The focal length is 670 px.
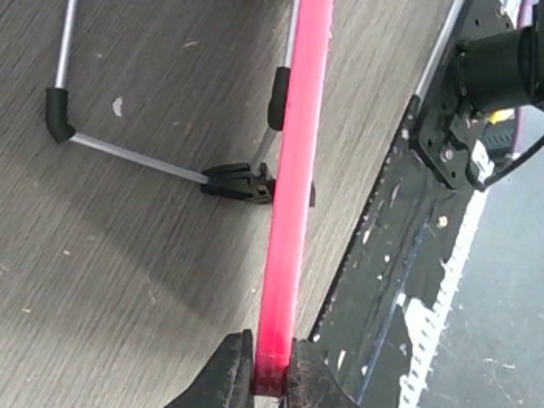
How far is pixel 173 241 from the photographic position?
376mm

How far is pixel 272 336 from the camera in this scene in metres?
0.127

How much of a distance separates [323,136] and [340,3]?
101 millimetres

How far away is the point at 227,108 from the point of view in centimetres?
41.2

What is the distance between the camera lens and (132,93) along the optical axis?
0.368m

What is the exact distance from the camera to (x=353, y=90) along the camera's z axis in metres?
0.496

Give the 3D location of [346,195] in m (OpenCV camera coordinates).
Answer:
(0.054, -0.005, 0.481)

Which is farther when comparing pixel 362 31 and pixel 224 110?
pixel 362 31

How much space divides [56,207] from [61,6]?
0.331 feet

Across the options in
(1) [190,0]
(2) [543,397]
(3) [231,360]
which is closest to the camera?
(3) [231,360]

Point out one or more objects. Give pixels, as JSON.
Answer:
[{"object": "wire stand", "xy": [138, 156]}]

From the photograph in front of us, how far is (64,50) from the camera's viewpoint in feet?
1.119

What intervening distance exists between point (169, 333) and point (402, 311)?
0.214 m

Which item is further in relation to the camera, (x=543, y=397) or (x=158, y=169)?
(x=543, y=397)

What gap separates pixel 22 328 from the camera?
31.3cm

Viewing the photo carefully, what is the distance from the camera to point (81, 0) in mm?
353

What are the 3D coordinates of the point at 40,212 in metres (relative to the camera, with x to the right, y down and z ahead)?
(-0.112, 0.005, 0.326)

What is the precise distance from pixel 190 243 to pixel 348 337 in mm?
149
